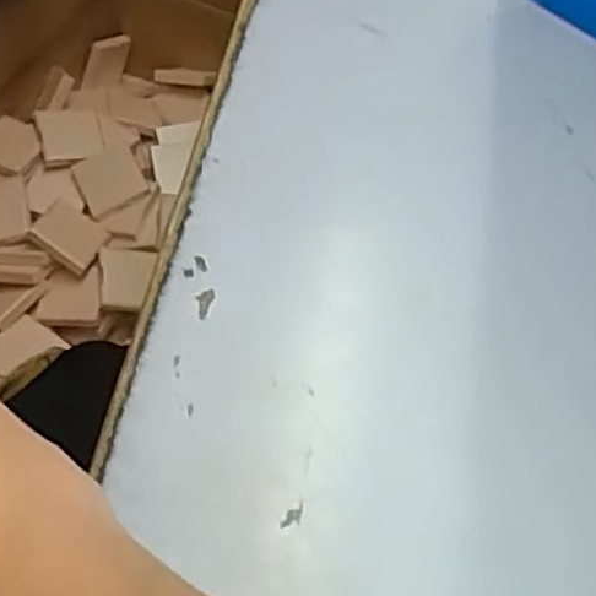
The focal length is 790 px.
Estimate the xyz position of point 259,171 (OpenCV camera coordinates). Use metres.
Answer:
(-0.020, -0.066, 0.417)

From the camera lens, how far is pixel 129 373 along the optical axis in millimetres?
349

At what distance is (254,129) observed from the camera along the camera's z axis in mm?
427

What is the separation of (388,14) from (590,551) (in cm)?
32.2

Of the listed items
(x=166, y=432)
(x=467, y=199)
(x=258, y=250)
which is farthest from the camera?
(x=467, y=199)

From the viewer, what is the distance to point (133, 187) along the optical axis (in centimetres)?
102.9

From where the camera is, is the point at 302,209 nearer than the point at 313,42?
Yes

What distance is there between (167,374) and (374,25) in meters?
0.254

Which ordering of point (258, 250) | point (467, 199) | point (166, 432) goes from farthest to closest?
point (467, 199), point (258, 250), point (166, 432)

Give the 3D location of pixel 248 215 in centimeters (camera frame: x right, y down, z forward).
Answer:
(-2.5, -4.1, 40.0)

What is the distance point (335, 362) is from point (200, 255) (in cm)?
8.3

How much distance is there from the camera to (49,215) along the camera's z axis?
3.359ft

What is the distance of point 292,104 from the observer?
1.451ft

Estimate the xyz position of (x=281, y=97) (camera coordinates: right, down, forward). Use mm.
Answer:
(-9, -111, 443)

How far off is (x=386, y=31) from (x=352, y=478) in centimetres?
26.8

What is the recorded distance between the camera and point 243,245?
0.390 metres

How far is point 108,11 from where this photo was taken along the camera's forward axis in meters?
1.168

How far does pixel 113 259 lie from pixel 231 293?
0.651m

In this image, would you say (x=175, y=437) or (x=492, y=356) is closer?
(x=175, y=437)

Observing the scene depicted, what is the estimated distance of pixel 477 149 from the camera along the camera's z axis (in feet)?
1.450

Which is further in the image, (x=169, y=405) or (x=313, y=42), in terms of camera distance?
(x=313, y=42)

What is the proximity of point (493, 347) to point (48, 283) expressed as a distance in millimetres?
705

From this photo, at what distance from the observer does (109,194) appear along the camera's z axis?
3.397ft
